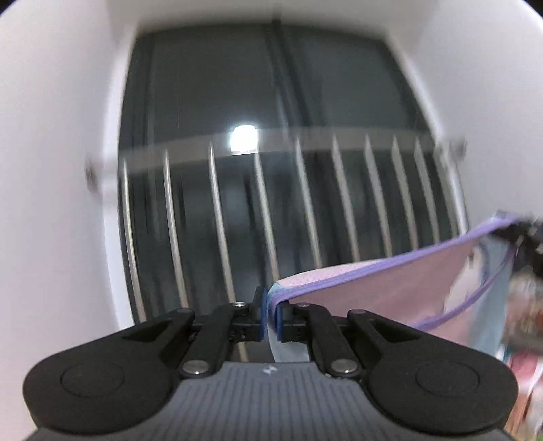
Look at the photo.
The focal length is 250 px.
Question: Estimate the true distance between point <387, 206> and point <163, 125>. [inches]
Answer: ~34.3 inches

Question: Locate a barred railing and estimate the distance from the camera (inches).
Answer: <305, 204>, 32.3 inches

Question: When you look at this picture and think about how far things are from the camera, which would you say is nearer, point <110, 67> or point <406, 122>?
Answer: point <110, 67>

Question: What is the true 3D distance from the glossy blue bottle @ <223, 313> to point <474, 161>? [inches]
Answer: can't see any glossy blue bottle

